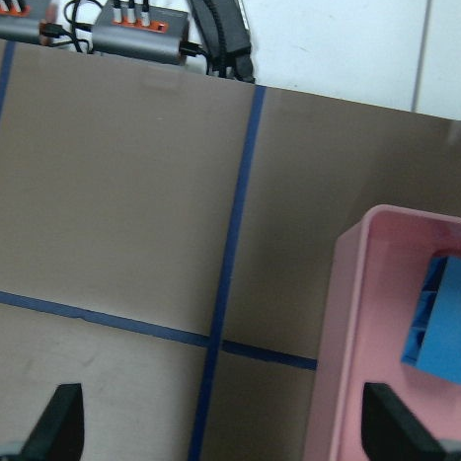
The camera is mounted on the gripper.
the pink box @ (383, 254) distance (gripper tips) = 0.29m.
